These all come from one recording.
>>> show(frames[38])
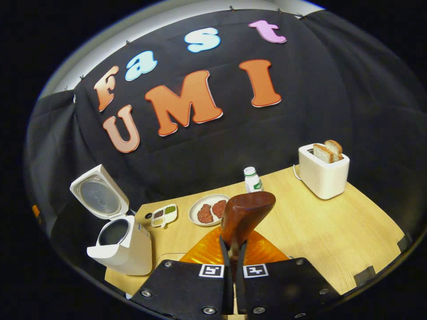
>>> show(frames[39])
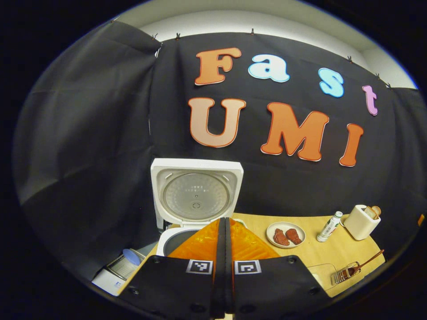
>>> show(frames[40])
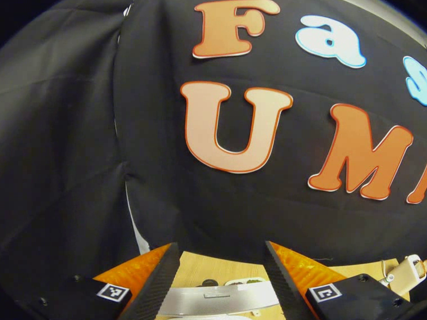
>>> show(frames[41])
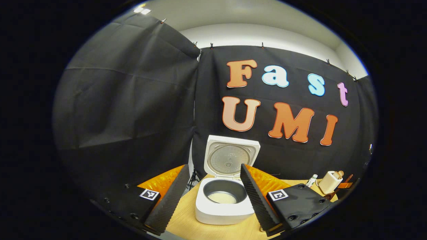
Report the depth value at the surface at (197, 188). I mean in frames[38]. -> About 35.3 inches.
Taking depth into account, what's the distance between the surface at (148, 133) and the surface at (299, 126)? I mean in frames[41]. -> About 44.5 inches.
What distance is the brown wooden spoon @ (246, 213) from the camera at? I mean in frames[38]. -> Maybe 3.1 inches.
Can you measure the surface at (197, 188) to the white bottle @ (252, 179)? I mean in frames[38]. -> That's roughly 20.4 inches.
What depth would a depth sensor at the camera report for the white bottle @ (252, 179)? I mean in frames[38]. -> Roughly 17.8 inches from the viewpoint.
